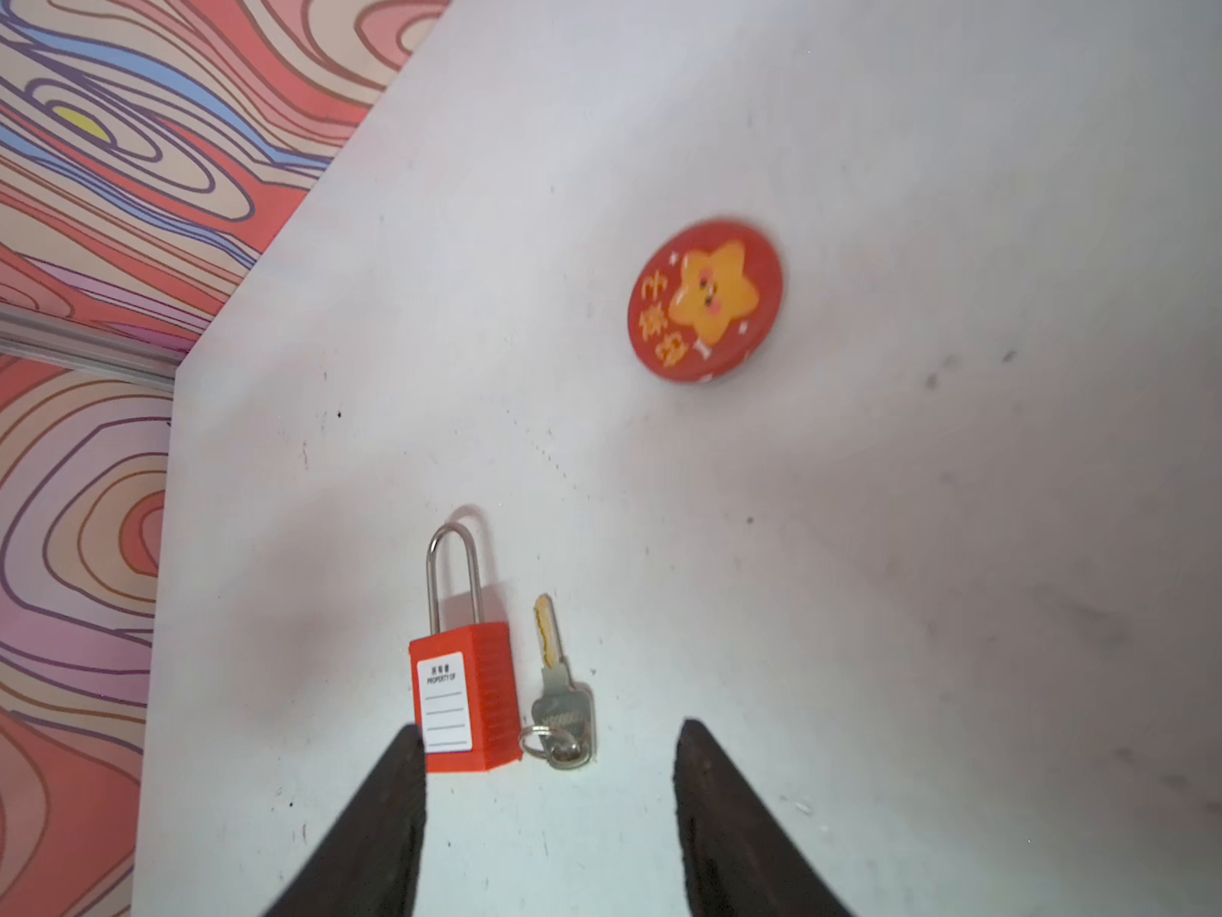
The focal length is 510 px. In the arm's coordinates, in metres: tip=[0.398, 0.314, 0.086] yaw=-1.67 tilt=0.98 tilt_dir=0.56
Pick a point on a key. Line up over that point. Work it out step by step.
Key: at (564, 704)
Going straight down, the gripper lands at: (709, 691)
Gap right in the picture ~ -0.051 m
Gap up in the picture ~ -0.009 m
Picture right, in the arm's axes = (cos(yaw), sin(yaw)) = (cos(-1.67), sin(-1.67)) = (-0.099, -0.995)
Picture up, in the arm's axes = (-sin(yaw), cos(yaw)) = (0.995, -0.099)
Move = gap right * picture right + gap up * picture up = -0.051 * (-0.099, -0.995) + (-0.009) * (0.995, -0.099) = (-0.004, 0.052) m
New position = tip + move = (0.398, 0.314) + (-0.004, 0.052) = (0.394, 0.366) m
Length of the move = sqrt((-0.004)**2 + 0.052**2) = 0.052 m
Lined up to begin with (within 0.02 m)? 0.052 >= 0.02, so no
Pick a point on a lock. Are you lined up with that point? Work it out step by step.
Lock: at (467, 708)
Going straight down, the gripper lands at: (709, 691)
Gap right in the picture ~ -0.081 m
Gap up in the picture ~ -0.011 m
Picture right, in the arm's axes = (cos(yaw), sin(yaw)) = (cos(-1.67), sin(-1.67)) = (-0.099, -0.995)
Picture up, in the arm's axes = (-sin(yaw), cos(yaw)) = (0.995, -0.099)
Move = gap right * picture right + gap up * picture up = -0.081 * (-0.099, -0.995) + (-0.011) * (0.995, -0.099) = (-0.003, 0.082) m
New position = tip + move = (0.398, 0.314) + (-0.003, 0.082) = (0.395, 0.396) m
Length of the move = sqrt((-0.003)**2 + 0.082**2) = 0.082 m
Lined up (within 0.02 m)? 0.082 >= 0.02, so no
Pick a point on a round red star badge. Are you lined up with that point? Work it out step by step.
Round red star badge: at (711, 284)
Going straight down, the gripper lands at: (709, 691)
Gap right in the picture ~ 0.014 m
Gap up in the picture ~ 0.113 m
Picture right, in the arm's axes = (cos(yaw), sin(yaw)) = (cos(-1.67), sin(-1.67)) = (-0.099, -0.995)
Picture up, in the arm's axes = (-sin(yaw), cos(yaw)) = (0.995, -0.099)
Move = gap right * picture right + gap up * picture up = 0.014 * (-0.099, -0.995) + 0.113 * (0.995, -0.099) = (0.111, -0.025) m
New position = tip + move = (0.398, 0.314) + (0.111, -0.025) = (0.509, 0.289) m
Length of the move = sqrt(0.111**2 + (-0.025)**2) = 0.114 m
Lined up (within 0.02 m)? 0.114 >= 0.02, so no
